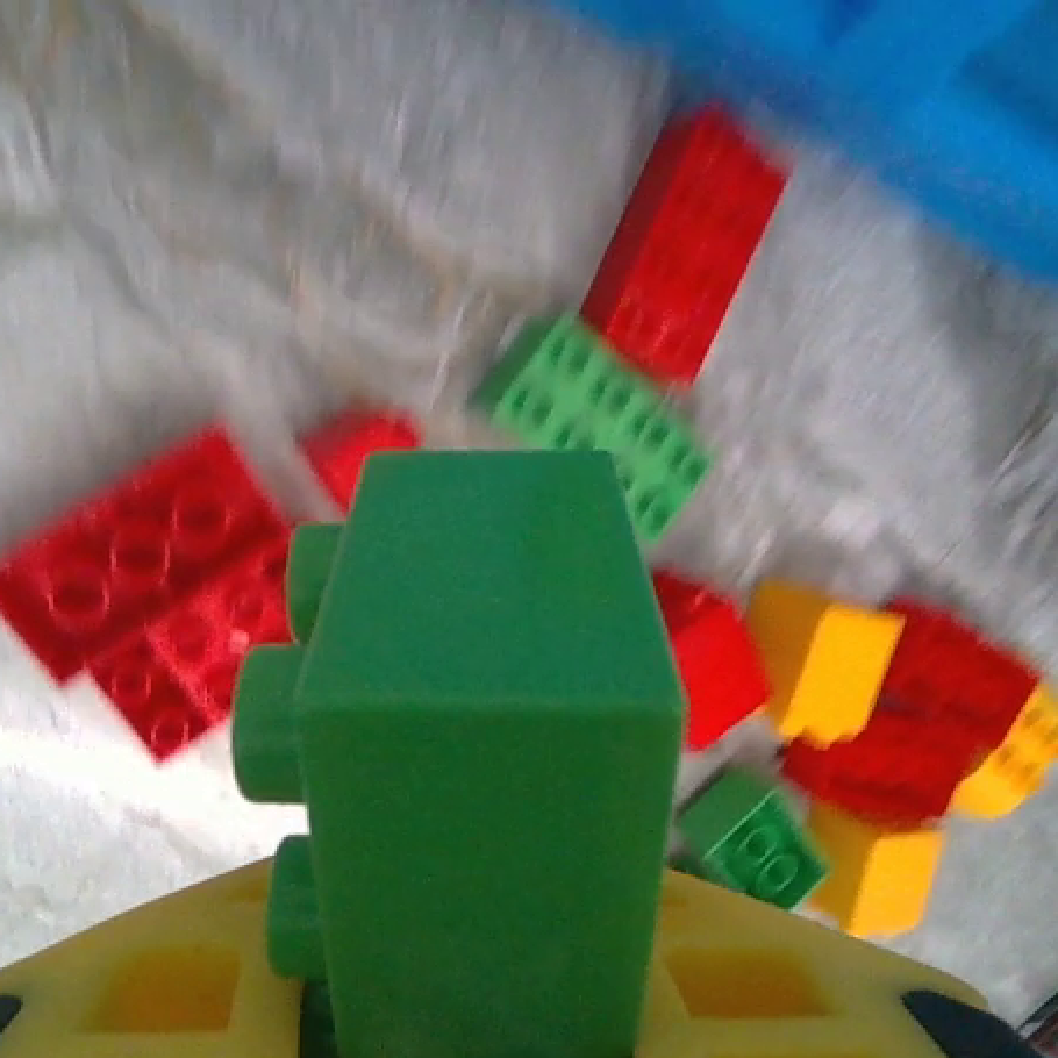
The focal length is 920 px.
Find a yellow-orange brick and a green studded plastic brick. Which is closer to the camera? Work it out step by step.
Yellow-orange brick: at (826, 649), depth ≈ 27.2 cm
Green studded plastic brick: at (561, 394), depth ≈ 23.4 cm
Depths: 23.4 < 27.2
Closer to the camera: green studded plastic brick
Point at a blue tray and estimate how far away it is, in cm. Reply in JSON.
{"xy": [1038, 161], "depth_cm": 22.2}
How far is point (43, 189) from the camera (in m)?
0.200
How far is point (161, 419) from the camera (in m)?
0.221
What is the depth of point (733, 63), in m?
0.213
